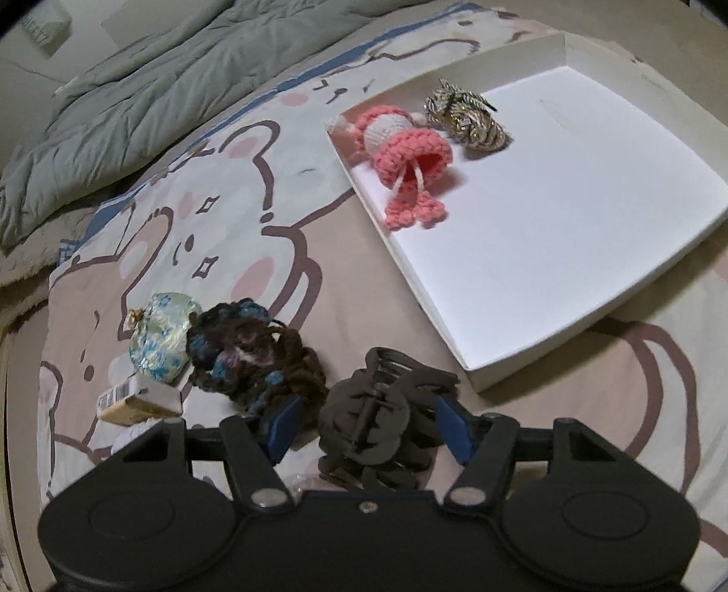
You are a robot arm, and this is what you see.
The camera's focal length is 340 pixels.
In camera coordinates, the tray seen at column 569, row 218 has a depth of 209 millimetres.
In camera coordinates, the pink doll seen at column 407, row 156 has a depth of 221 millimetres.
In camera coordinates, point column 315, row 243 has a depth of 278 millimetres.
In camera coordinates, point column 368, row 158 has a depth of 293 millimetres.
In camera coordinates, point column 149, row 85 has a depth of 500 millimetres.
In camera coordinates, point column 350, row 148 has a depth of 278 millimetres.
